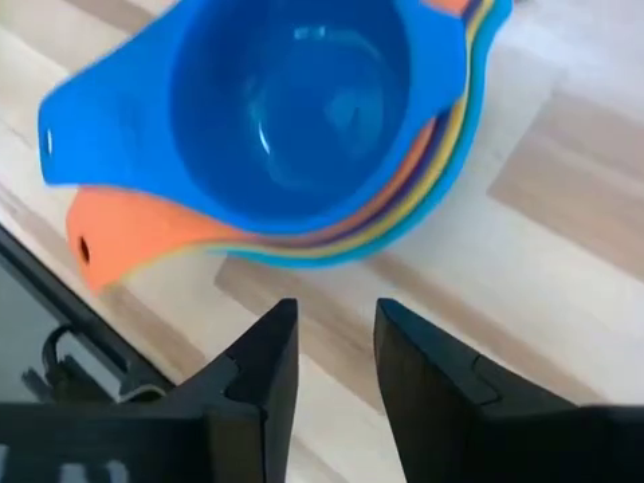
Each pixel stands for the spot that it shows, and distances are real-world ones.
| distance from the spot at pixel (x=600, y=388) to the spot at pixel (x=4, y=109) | 30 cm |
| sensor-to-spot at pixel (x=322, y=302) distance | 17 cm |
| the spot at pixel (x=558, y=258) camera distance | 14 cm |
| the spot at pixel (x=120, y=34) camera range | 19 cm |
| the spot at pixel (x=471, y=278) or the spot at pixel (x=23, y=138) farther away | the spot at pixel (x=23, y=138) |
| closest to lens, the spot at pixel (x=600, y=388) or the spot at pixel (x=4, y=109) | the spot at pixel (x=600, y=388) |
